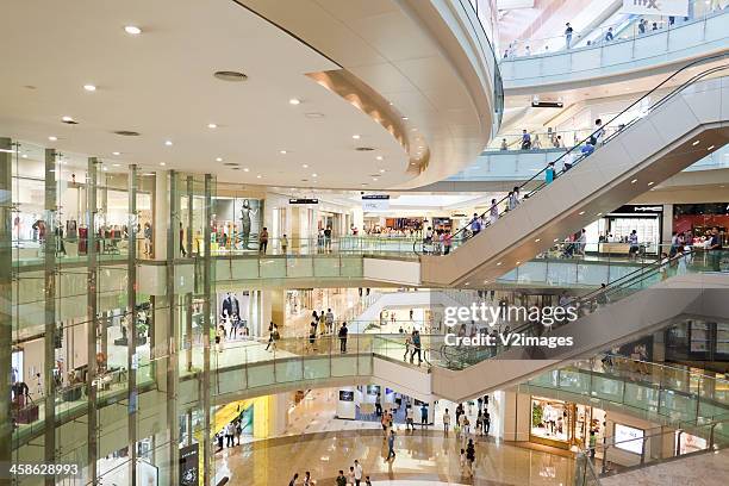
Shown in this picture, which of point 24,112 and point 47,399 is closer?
point 24,112

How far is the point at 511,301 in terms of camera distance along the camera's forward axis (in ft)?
61.7

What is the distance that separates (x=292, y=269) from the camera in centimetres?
2003

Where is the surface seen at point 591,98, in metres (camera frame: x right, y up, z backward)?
(9.57, 6.10, -22.70)

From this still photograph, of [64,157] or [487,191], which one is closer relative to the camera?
[64,157]

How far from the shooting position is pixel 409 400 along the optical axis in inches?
992

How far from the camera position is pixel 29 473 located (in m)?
10.3

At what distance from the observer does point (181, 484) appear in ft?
48.1

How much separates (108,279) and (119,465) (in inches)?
181

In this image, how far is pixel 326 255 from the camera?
20562 millimetres

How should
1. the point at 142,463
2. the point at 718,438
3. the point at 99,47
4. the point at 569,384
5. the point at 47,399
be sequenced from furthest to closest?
the point at 569,384 → the point at 142,463 → the point at 47,399 → the point at 718,438 → the point at 99,47

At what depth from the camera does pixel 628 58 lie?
19.4 m

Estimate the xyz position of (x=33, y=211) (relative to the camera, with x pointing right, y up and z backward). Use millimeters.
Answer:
(-6345, 606, -10336)

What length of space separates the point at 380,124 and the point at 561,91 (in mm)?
16173

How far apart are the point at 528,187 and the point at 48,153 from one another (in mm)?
15903

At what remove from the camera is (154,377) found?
14781 millimetres

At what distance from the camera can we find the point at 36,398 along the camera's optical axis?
10.8m

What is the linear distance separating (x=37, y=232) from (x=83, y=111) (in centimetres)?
447

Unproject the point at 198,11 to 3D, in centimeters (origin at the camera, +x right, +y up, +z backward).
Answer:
(-120, 168, -390)

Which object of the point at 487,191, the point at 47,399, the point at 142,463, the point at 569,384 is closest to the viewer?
the point at 47,399

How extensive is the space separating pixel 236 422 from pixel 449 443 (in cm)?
898

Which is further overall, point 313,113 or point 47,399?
point 47,399

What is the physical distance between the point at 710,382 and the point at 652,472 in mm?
6117
